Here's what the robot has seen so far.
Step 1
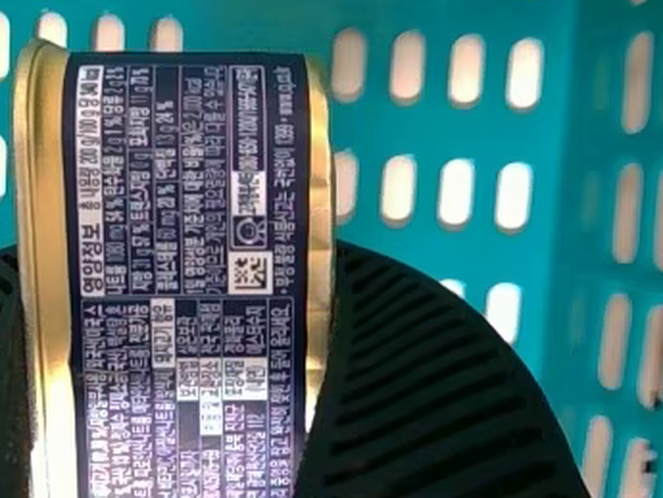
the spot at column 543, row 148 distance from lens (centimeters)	24
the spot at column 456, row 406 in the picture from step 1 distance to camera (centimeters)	10
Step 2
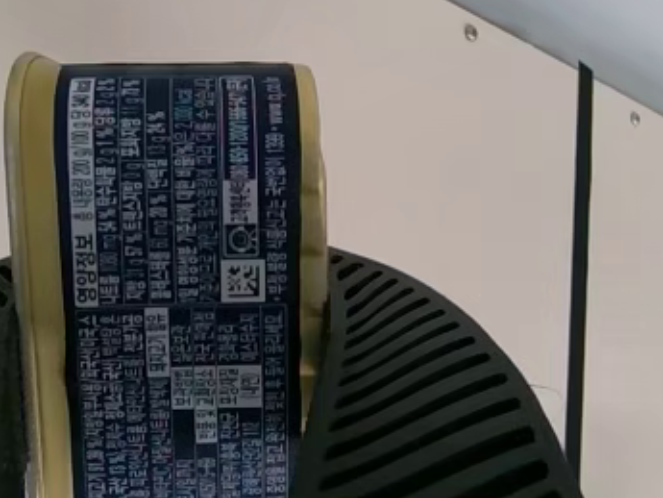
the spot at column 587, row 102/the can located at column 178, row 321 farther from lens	spot at column 587, row 102
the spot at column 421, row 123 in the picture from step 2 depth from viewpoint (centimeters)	62
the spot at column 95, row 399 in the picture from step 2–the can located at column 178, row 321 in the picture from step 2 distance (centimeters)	2
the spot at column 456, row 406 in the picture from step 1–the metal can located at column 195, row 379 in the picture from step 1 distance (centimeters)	4
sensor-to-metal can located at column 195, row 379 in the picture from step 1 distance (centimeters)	12
